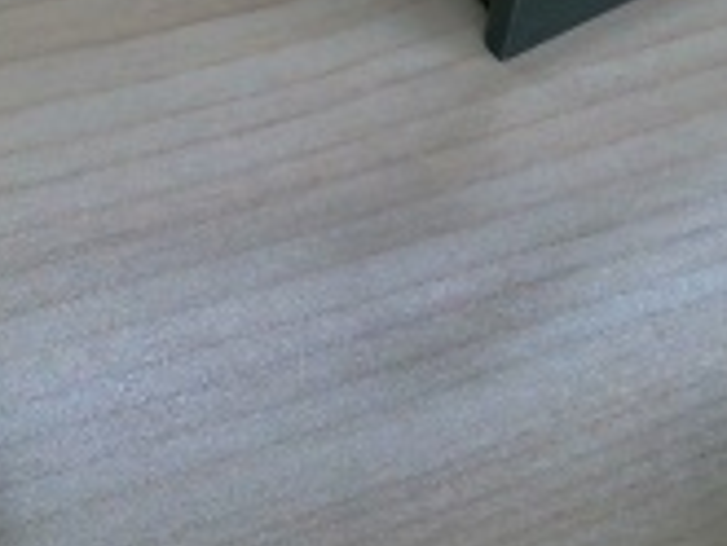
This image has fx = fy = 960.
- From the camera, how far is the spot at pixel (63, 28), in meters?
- 0.129 m
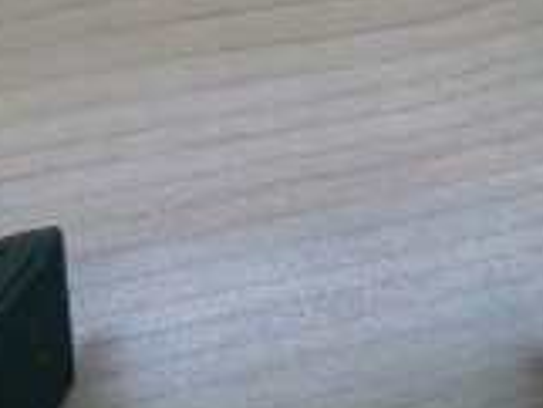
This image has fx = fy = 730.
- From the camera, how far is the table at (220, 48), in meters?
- 0.140 m
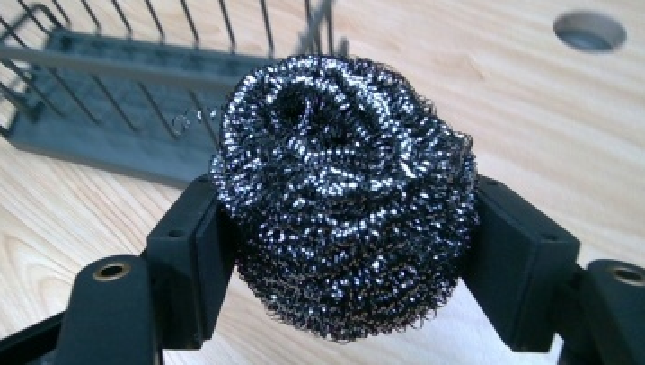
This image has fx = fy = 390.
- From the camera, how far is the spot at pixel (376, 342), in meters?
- 0.196 m
